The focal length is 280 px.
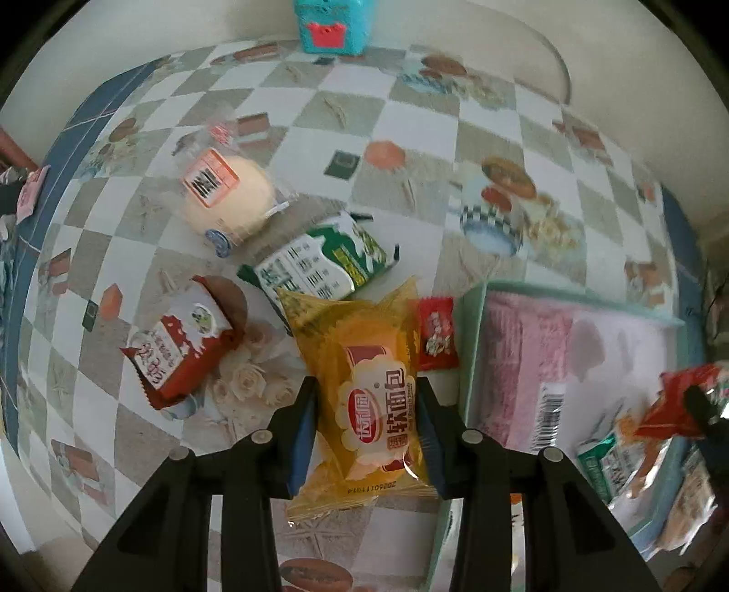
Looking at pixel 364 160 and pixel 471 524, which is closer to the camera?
pixel 471 524

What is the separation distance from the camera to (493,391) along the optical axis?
129 mm

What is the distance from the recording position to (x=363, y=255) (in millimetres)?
143

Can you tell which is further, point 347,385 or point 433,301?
point 433,301

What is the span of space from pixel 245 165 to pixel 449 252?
5.44 inches

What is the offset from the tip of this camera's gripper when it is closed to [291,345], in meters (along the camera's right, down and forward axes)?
(-0.042, -0.016, 0.028)

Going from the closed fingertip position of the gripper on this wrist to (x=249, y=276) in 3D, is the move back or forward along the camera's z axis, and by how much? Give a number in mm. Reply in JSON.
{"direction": "forward", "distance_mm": 19}

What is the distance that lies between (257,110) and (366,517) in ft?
1.082

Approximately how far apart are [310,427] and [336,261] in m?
0.083

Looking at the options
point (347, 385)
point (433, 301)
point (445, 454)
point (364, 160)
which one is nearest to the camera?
point (445, 454)

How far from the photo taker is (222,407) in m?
0.149

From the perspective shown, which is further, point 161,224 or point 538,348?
point 161,224

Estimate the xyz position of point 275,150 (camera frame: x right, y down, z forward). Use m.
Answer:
(-0.067, -0.124, 0.181)

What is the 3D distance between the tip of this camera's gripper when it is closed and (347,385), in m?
0.037

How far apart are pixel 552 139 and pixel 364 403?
1.039 feet

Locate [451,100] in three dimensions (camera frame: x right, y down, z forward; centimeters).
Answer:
(8.5, -20.4, 20.3)

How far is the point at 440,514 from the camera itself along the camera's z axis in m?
0.139

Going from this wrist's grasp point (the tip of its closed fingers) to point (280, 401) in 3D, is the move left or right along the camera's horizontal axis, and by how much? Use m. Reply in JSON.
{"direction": "left", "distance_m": 0.048}

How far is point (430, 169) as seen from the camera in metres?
0.184

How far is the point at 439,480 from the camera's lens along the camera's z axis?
0.222 feet

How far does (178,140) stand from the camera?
7.21 inches

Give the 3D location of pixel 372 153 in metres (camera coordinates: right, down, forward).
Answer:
(0.007, -0.119, 0.184)

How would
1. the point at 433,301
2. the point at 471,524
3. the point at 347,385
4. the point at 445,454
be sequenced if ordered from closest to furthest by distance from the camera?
the point at 471,524, the point at 445,454, the point at 347,385, the point at 433,301

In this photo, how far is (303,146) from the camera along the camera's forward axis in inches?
7.20

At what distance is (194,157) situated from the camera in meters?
0.125

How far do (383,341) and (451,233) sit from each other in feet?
0.366

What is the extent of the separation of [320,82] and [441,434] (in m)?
0.294
